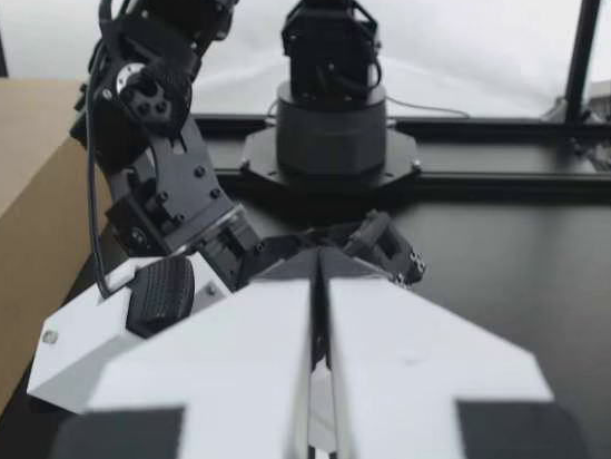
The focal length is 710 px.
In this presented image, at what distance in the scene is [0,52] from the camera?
0.896 m

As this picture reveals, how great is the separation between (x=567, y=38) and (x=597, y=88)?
185mm

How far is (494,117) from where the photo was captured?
35.70 inches

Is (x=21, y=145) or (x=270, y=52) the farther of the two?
(x=270, y=52)

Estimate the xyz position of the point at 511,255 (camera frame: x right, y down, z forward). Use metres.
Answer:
(0.193, 0.025, 0.660)

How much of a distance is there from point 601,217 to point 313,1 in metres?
0.362

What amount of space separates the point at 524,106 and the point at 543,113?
2.9cm

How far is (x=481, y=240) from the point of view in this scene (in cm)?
68.3

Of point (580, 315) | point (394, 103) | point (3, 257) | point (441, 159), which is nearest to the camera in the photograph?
point (3, 257)

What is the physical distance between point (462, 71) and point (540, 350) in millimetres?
538

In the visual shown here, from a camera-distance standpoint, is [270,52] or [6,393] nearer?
[6,393]

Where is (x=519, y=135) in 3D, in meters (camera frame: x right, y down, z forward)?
(0.270, -0.119, 0.890)

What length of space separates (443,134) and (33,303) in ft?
1.795

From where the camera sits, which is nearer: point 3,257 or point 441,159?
point 3,257

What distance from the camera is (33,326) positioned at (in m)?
0.545

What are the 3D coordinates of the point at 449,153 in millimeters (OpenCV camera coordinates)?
(172, -92, 847)

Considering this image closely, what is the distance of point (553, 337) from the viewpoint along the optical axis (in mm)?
557

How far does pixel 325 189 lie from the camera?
2.388 ft

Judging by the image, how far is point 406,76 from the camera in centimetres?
102.6

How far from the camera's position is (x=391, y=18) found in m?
0.983

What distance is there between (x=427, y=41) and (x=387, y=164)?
0.292 metres

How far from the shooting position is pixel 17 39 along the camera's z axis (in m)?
0.909

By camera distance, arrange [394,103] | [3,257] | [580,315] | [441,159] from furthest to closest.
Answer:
1. [394,103]
2. [441,159]
3. [580,315]
4. [3,257]
